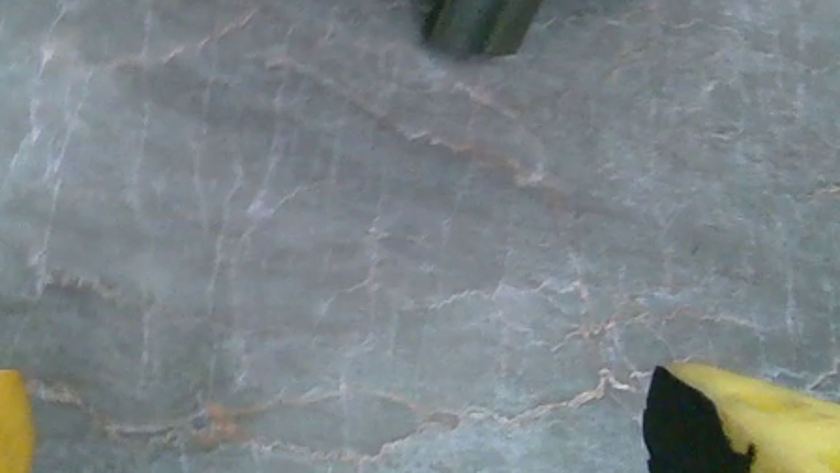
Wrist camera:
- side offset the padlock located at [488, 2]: Right by 4.6 centimeters
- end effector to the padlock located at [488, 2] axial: 14.7 centimeters
